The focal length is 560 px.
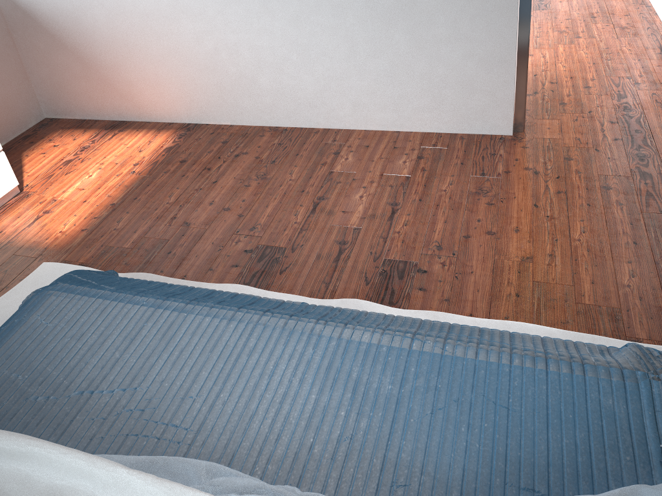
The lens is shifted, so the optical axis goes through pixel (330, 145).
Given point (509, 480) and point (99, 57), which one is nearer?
point (509, 480)

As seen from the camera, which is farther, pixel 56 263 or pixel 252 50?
pixel 252 50

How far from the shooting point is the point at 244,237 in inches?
93.6

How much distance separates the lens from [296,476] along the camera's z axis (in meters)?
1.16

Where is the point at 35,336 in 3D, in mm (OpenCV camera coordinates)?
(-839, 541, 1601)

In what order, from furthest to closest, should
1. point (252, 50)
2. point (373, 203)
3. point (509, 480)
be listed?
point (252, 50) → point (373, 203) → point (509, 480)

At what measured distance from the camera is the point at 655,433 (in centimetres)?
115

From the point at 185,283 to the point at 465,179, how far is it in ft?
4.22

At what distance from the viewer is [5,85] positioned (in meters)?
3.48

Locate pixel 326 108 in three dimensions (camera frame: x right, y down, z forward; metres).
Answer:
(-0.03, -0.21, 3.10)

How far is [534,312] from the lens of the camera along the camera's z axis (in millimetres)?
1845

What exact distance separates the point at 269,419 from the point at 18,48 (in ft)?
10.4

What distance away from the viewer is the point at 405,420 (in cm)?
124

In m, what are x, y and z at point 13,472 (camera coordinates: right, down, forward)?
(-0.67, 0.69, 1.19)

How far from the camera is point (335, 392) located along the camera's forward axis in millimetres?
1321

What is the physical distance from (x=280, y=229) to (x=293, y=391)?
3.57ft

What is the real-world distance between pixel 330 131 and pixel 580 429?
2127 millimetres

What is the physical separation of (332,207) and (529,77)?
1.67 metres

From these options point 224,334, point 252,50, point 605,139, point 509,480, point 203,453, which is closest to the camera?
point 509,480

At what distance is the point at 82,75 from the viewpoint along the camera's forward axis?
11.5 feet

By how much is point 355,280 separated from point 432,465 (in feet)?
3.11

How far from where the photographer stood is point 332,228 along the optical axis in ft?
7.73

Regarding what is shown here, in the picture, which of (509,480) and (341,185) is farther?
(341,185)
